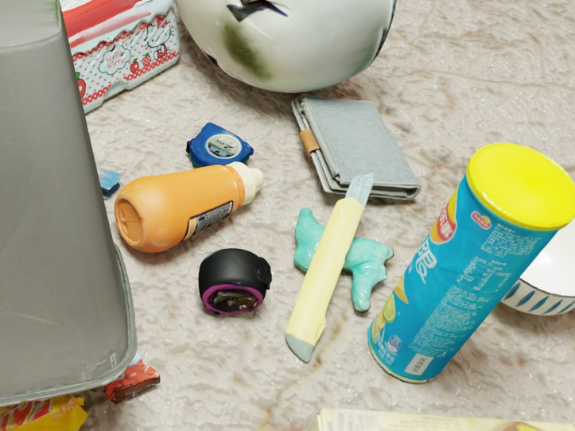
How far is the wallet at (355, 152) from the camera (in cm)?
73.9
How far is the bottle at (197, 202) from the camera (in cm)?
65.2
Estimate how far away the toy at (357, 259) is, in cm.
64.9
